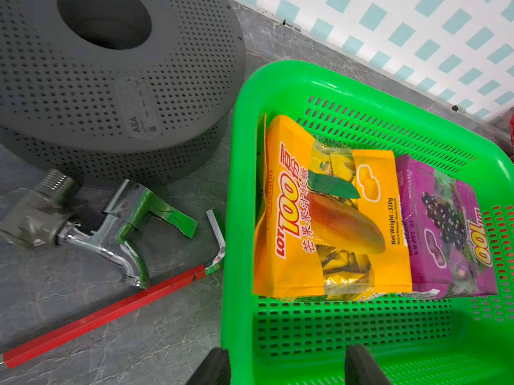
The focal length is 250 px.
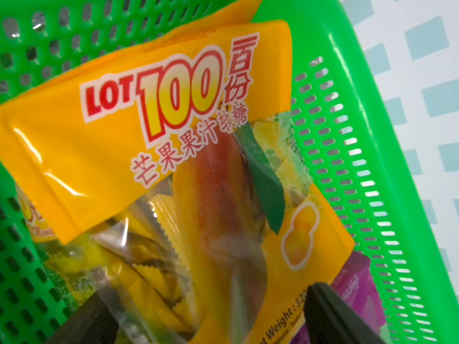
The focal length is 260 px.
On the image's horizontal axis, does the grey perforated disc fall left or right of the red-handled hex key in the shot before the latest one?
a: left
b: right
b

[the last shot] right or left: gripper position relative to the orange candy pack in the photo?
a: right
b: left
a

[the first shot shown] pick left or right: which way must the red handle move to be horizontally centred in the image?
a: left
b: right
b

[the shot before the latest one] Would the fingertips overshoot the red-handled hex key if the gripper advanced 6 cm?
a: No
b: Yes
b

